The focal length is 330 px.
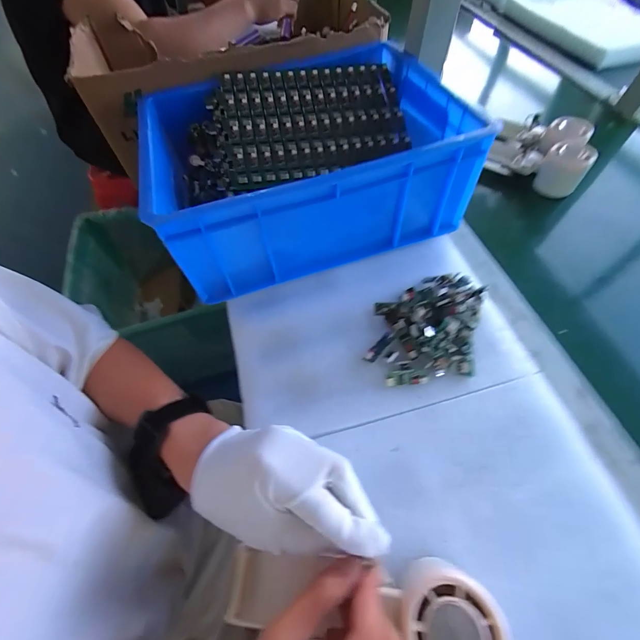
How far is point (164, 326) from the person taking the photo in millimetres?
814

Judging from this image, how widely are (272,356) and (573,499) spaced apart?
0.273 meters

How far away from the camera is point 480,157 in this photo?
315 mm

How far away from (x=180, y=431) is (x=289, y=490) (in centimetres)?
11.8

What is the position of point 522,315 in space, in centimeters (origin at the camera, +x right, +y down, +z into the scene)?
(23.3, -0.6, 38.1)

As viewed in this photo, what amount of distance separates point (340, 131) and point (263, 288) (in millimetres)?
222

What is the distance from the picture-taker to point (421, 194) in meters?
0.341

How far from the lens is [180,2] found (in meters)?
0.955

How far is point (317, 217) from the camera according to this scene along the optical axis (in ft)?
1.033

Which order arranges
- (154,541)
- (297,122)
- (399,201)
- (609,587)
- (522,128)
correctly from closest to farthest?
(609,587), (154,541), (399,201), (297,122), (522,128)

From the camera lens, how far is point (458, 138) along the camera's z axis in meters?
0.291

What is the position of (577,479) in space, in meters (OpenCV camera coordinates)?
(0.203, 0.125, 0.269)

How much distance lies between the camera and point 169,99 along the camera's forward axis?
396 millimetres

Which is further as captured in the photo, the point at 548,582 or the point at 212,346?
the point at 212,346

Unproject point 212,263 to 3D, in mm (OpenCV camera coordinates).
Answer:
(-108, -58, 320)

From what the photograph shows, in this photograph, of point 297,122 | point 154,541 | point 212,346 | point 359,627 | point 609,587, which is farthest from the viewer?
point 212,346

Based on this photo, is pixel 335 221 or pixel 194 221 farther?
pixel 335 221

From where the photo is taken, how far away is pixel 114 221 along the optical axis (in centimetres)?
101.1

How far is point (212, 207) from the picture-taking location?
0.271 m

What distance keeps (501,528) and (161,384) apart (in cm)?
32.0

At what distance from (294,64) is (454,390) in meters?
0.441

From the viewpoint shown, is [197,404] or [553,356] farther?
[553,356]

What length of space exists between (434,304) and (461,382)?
8.0cm
